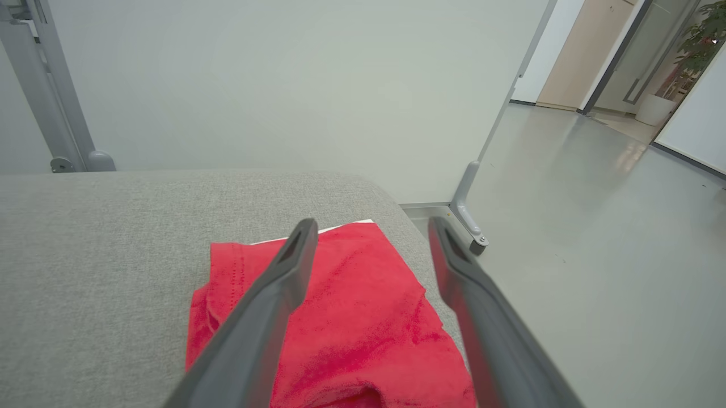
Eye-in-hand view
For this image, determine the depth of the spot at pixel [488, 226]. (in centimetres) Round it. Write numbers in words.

One hundred twenty-one centimetres

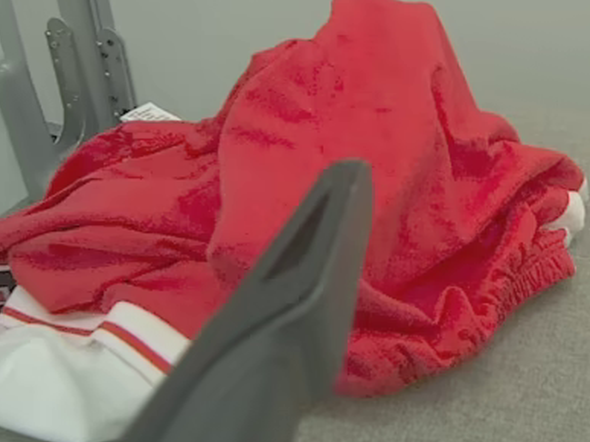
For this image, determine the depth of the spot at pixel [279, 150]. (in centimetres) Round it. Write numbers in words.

Thirty centimetres

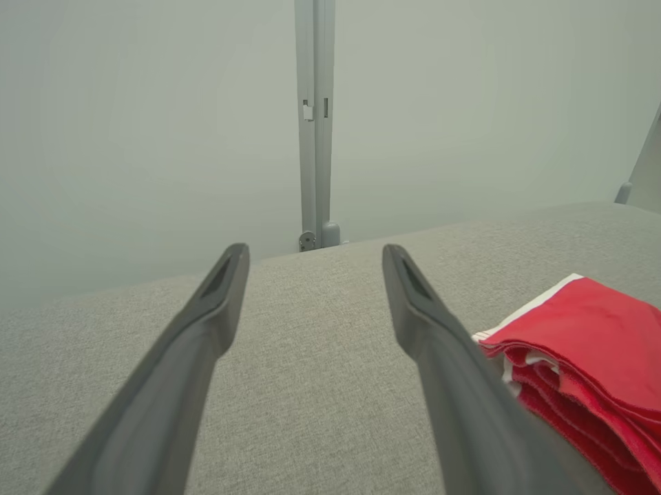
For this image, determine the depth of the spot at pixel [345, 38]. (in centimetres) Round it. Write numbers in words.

Fifty-seven centimetres

